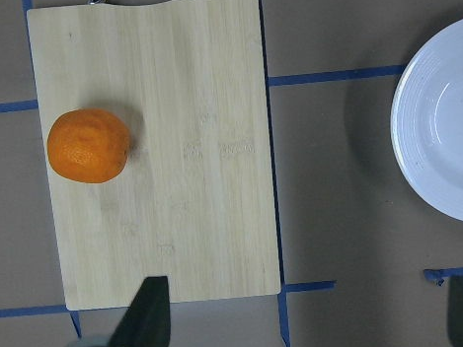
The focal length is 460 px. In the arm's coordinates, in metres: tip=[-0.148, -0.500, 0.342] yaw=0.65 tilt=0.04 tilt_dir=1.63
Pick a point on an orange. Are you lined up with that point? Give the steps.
Orange: pixel (90, 146)
Going straight down, the gripper lands at: (275, 150)
Error right in the image: about -0.173 m
Error up in the image: about 0.020 m
Image right, in the arm's axes = (cos(yaw), sin(yaw)) = (cos(0.65), sin(0.65)) = (0.796, 0.605)
Image up, in the arm's axes = (-sin(yaw), cos(yaw)) = (-0.605, 0.796)
Move = error right * image right + error up * image up = -0.173 * (0.796, 0.605) + 0.020 * (-0.605, 0.796) = (-0.150, -0.089) m
New position = tip + move = (-0.148, -0.500) + (-0.150, -0.089) = (-0.298, -0.589) m
Distance to move = sqrt((-0.150)^2 + (-0.089)^2) = 0.174 m
Lined up (within 0.02 m)? 0.174 >= 0.02, so no
